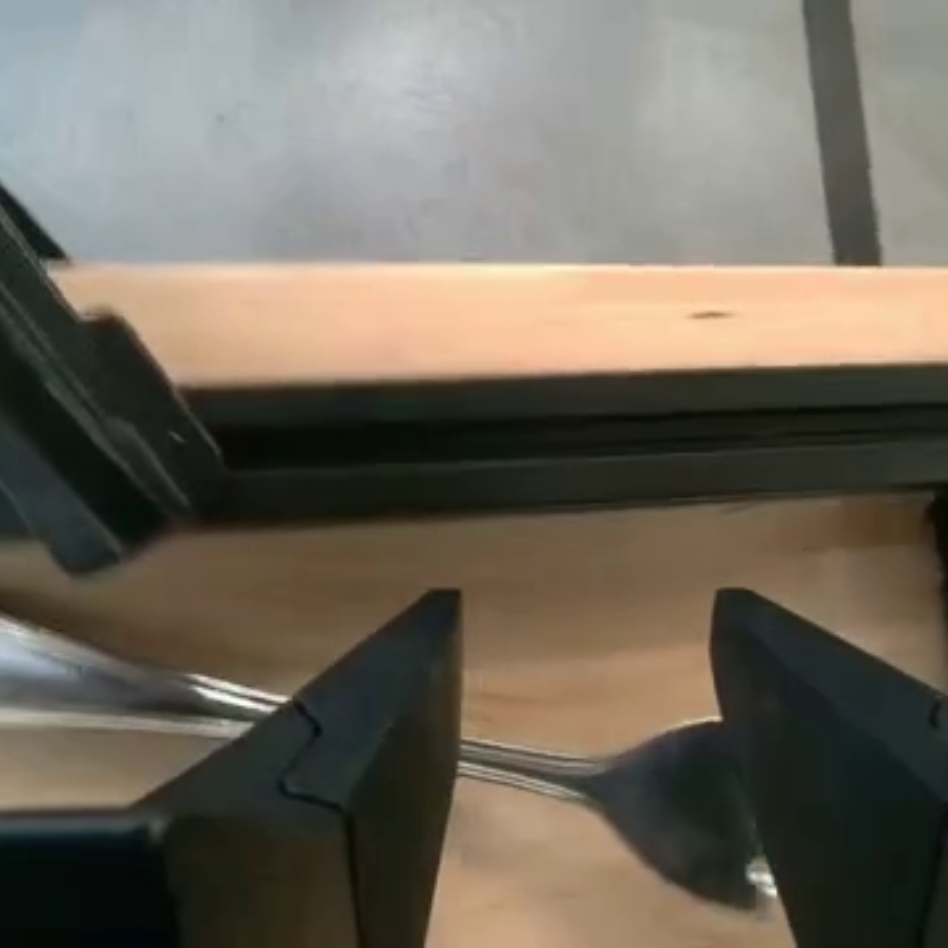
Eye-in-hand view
Input: If paper is unrolled rightward across the image from beyond both, which of the black frame rail at (580,451) or the fork at (188,709) vanishes under it second?
Output: the black frame rail
Input: Cropping in from just one edge, from which edge, bottom or top, would the fork at (188,709) survive longer than the black frame rail at (580,451)?
Output: top
Input: For someone standing across from the camera and looking straight back at it, is the black frame rail at (580,451) to the left or right of the fork at (188,709)?
Output: left
